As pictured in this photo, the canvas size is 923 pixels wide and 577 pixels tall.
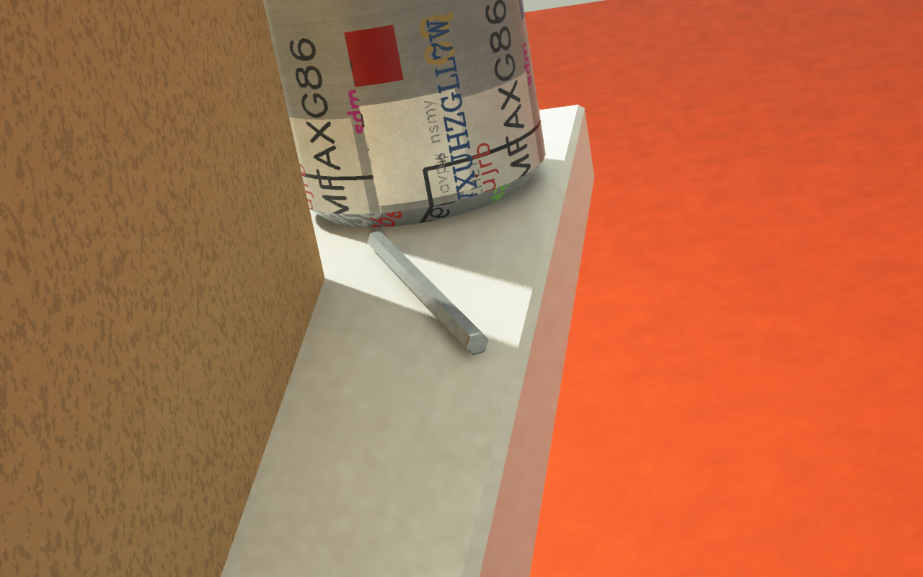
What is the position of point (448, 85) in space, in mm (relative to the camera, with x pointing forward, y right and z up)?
(336, -3, 54)

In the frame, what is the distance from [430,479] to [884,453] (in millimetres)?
1277

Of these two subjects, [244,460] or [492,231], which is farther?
[492,231]

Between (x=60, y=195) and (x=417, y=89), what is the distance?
0.609 ft

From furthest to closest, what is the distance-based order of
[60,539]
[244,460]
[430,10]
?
1. [430,10]
2. [244,460]
3. [60,539]

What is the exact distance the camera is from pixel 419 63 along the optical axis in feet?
1.088

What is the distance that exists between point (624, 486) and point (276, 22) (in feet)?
3.754

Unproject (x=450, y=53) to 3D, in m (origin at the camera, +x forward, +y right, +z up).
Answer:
(0.334, -0.003, 0.062)

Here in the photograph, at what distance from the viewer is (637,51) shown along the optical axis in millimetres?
3671

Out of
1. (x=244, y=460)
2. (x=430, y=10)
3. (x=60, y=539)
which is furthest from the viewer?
(x=430, y=10)

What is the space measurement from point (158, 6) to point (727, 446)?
4.344 feet

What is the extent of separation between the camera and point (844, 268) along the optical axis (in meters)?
1.900

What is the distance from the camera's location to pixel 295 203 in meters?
0.300

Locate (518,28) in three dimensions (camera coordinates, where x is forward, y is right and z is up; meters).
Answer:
(0.352, 0.016, 0.072)

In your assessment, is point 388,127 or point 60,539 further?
point 388,127

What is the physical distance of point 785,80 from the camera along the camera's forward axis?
10.000ft

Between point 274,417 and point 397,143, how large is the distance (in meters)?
0.113

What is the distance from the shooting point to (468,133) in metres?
0.342

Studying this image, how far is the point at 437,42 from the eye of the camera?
0.331 metres

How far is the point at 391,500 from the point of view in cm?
21.1

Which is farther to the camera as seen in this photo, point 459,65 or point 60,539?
point 459,65

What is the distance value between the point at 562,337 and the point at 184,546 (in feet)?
0.501

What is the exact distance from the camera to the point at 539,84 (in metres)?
3.477
